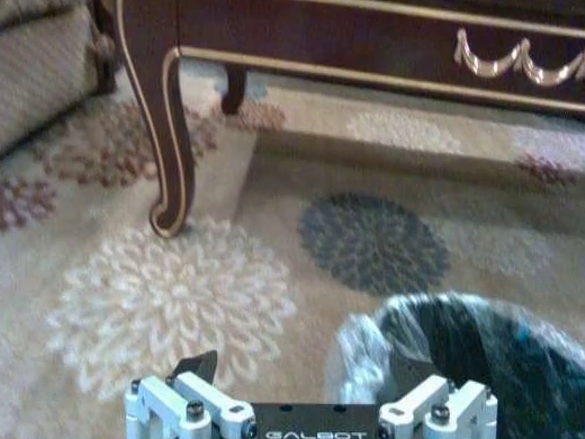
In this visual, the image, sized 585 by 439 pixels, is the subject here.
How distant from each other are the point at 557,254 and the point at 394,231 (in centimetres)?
43.1

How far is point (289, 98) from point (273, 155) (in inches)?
18.93

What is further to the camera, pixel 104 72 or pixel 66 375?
pixel 104 72

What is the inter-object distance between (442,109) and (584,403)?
5.301 feet

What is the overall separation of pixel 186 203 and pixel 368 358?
0.613 meters

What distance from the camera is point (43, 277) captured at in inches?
27.86

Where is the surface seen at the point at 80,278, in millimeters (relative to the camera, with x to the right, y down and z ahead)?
(-428, 89, 719)

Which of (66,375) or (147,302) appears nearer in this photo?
(66,375)

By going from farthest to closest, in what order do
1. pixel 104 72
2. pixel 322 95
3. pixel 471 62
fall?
pixel 322 95, pixel 104 72, pixel 471 62

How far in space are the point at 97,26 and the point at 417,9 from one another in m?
1.139

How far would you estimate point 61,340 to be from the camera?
608 mm

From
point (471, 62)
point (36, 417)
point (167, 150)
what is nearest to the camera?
point (36, 417)

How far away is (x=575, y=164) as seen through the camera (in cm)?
143.9

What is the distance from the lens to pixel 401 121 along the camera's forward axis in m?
1.568

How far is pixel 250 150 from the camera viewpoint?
1.211 meters

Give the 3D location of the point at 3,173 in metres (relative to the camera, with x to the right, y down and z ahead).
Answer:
(-0.775, -0.092, 0.959)

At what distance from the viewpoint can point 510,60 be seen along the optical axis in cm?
66.3

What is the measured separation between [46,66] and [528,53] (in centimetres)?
122.4

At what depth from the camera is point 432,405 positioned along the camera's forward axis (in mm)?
128

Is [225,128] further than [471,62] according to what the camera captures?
Yes

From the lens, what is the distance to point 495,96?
69.1cm

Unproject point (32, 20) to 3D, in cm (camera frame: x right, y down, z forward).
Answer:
(-70.4, -40.1, 98.0)

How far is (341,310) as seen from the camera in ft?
2.408
